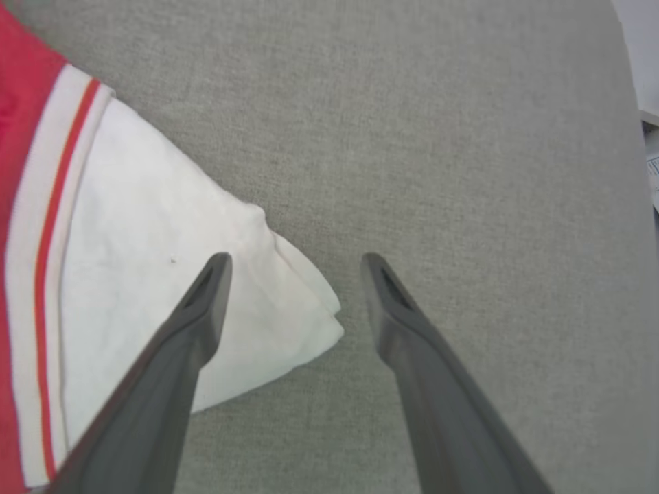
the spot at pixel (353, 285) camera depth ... 159 millimetres.
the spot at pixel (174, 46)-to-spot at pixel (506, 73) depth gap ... 67 millimetres.
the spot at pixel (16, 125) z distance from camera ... 109 millimetres.
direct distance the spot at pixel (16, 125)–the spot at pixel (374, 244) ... 155 millimetres.
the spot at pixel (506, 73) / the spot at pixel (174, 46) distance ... 194 millimetres.
